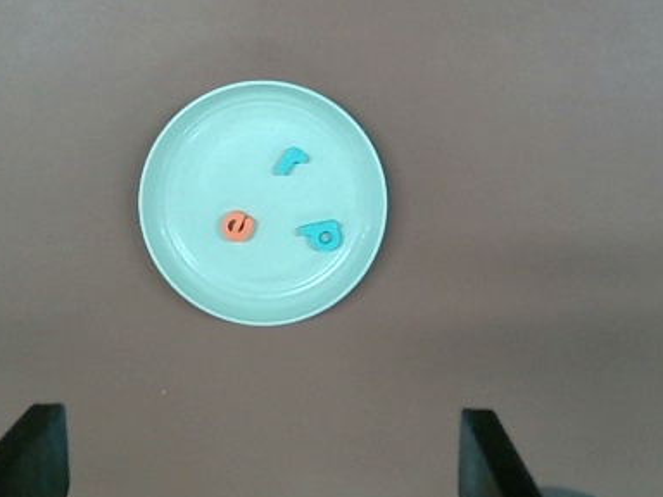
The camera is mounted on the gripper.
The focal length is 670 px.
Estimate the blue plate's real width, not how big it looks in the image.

0.198 m

